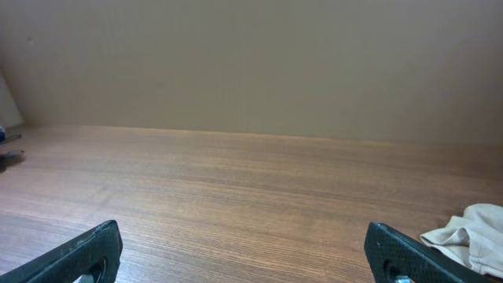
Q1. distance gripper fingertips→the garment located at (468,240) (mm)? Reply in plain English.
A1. The straight-line distance between the gripper tips and the garment located at (468,240) is 323 mm.

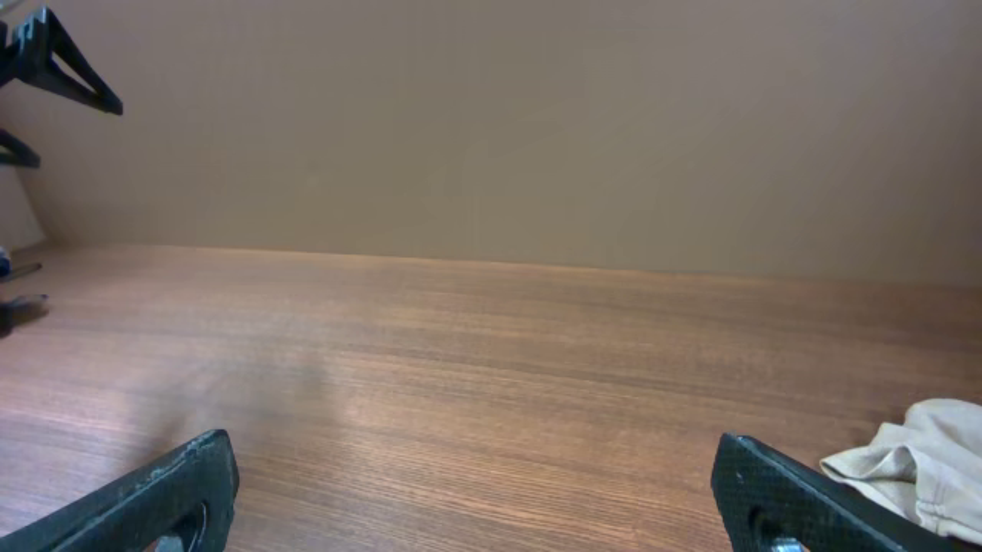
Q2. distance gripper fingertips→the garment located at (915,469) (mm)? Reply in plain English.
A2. The straight-line distance between the gripper tips and the garment located at (915,469) is 324 mm.

